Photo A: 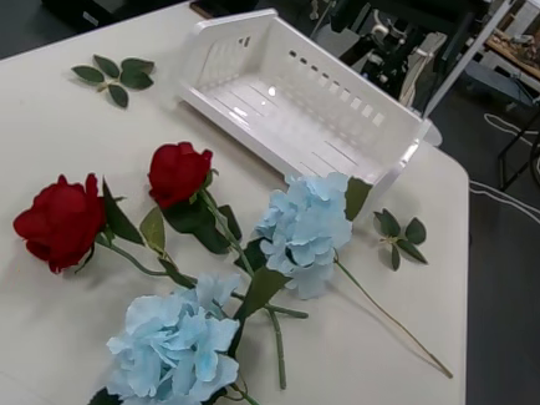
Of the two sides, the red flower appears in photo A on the left.
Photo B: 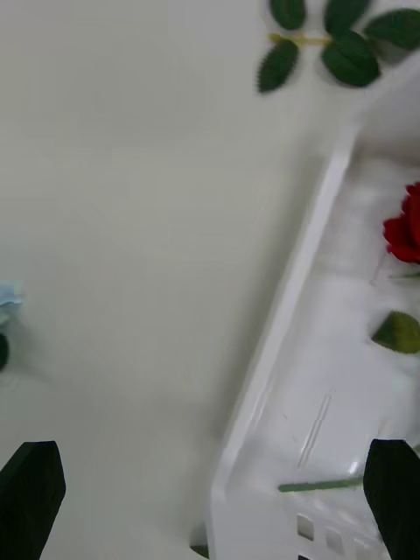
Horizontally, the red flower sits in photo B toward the right.
